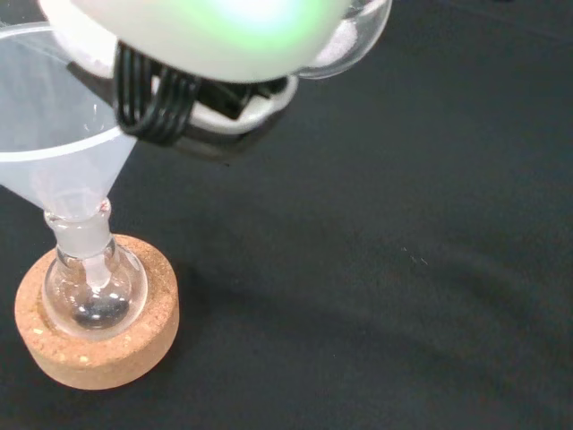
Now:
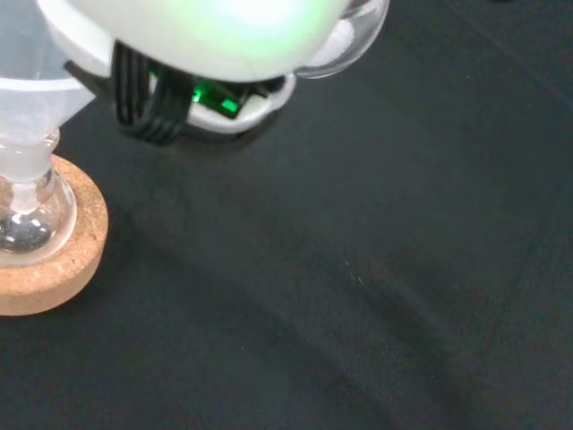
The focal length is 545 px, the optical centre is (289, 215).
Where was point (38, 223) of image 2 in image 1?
[116, 295]
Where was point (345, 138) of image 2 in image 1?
[363, 140]
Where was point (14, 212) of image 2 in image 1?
[92, 289]
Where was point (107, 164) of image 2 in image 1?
[159, 231]
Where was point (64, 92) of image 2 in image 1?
[102, 148]
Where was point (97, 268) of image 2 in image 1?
[179, 319]
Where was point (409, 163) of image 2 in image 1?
[432, 142]
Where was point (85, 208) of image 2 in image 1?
[152, 269]
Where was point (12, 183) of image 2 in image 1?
[81, 259]
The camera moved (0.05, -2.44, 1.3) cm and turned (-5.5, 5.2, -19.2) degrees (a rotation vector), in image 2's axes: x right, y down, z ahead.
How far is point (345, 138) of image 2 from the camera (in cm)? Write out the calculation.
In image 1: (363, 140)
Lens distortion: small
With the camera's turn undone = (363, 140) rotated by (5.5, -5.2, 19.2) degrees = (344, 109)
Shift in y = 109 − 138 = -29 px
Pixels from centre = 109 − 215 = -106 px
Depth = (focal length × move down − pixels from centre × move ahead) / shift = (545 × (-2.44) − (-106) × 1.3) / (-29) = (-1329.8 − (-137.8)) / (-29) = -1192 / (-29) = 41.1 cm
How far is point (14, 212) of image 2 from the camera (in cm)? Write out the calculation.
In image 1: (92, 289)
Lens distortion: small
With the camera's turn undone = (92, 289) rotated by (5.5, -5.2, 19.2) degrees = (30, 159)
Shift in y = 159 − 212 = -53 px
Pixels from centre = 159 − 215 = -56 px
Depth = (focal length × move down − pixels from centre × move ahead) / shift = (545 × (-2.44) − (-56) × 1.3) / (-53) = (-1329.8 − (-72.8)) / (-53) = -1257 / (-53) = 23.7 cm
